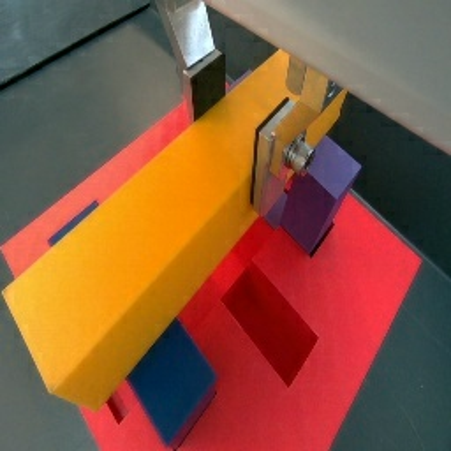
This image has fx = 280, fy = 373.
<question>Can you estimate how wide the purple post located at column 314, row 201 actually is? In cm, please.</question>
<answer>The purple post located at column 314, row 201: about 3.2 centimeters.</answer>
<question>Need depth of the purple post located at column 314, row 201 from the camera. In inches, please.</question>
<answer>7.1 inches, roughly.</answer>
